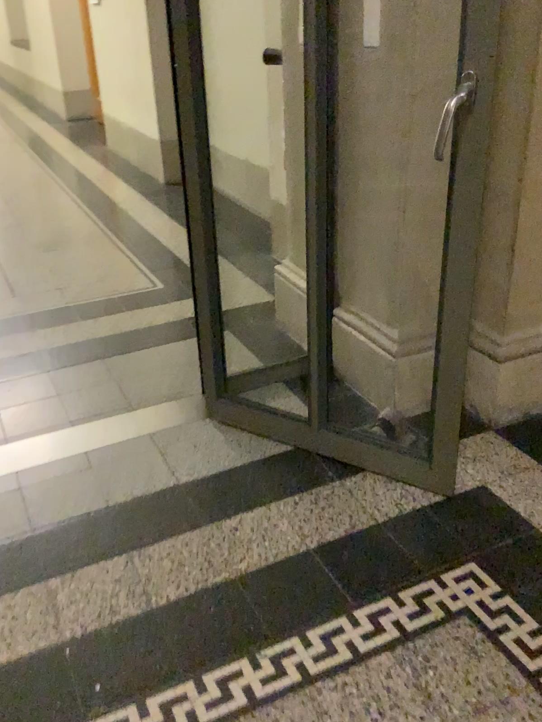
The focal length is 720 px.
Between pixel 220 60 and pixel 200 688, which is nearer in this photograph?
pixel 200 688

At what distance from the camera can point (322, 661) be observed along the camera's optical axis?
150cm

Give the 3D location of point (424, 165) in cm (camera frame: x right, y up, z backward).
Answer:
(43, 55, -202)

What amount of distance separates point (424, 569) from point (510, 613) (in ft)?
0.70

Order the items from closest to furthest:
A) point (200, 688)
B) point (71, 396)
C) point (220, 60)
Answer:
point (200, 688) → point (71, 396) → point (220, 60)

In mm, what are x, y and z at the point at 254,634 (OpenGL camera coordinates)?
(-34, -588, -1579)

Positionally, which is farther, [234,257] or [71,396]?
[234,257]

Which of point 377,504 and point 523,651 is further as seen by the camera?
point 377,504

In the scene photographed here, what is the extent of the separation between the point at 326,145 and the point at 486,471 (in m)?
1.01

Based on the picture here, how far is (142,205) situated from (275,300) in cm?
234

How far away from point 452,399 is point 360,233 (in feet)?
2.08

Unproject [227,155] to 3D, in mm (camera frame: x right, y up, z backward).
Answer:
(-277, 1320, -4591)

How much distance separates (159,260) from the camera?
385 cm

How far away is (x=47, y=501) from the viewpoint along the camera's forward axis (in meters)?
1.99

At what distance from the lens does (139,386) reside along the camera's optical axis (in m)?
2.57

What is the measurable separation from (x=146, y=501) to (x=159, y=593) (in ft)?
1.11

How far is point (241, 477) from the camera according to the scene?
208cm

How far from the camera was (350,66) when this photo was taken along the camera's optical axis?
79.5 inches

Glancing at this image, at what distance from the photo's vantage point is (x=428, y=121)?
195cm

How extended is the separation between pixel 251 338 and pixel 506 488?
120 centimetres

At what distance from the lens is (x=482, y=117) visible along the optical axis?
1956mm

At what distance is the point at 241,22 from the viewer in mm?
4176

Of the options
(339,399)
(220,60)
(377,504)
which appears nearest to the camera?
(377,504)
